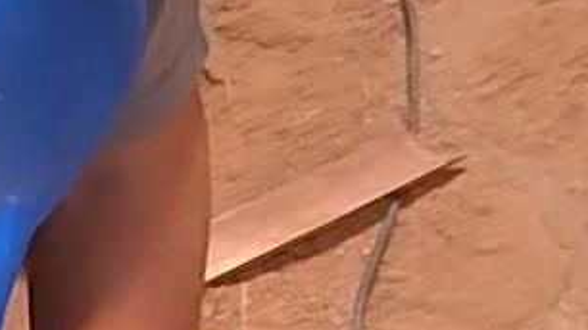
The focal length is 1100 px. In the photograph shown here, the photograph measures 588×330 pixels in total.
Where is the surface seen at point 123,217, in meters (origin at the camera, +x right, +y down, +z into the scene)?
(-0.065, 0.020, 0.419)

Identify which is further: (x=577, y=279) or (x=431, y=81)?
(x=431, y=81)

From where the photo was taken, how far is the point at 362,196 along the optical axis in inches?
30.28

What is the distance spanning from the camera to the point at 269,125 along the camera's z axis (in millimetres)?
812

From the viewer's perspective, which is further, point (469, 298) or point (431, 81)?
point (431, 81)

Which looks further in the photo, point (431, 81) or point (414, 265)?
point (431, 81)

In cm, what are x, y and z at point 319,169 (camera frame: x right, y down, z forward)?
(1.7, 0.4, 77.6)

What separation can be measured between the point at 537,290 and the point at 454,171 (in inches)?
4.15

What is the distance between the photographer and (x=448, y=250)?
0.768 m

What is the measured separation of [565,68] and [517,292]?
0.238 metres

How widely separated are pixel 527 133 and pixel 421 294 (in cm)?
18.1

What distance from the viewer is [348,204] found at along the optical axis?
2.505 ft

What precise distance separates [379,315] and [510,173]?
0.164m

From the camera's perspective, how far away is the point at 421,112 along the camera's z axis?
84.1 centimetres

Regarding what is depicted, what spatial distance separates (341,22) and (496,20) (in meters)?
0.125

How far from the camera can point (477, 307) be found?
2.409 feet

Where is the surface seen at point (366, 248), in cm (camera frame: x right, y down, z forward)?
(4.8, 5.7, 75.8)

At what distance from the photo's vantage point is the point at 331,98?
32.75 inches

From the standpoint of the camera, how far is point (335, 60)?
2.874ft

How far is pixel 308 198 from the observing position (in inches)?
29.89

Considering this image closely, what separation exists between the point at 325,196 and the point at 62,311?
358mm
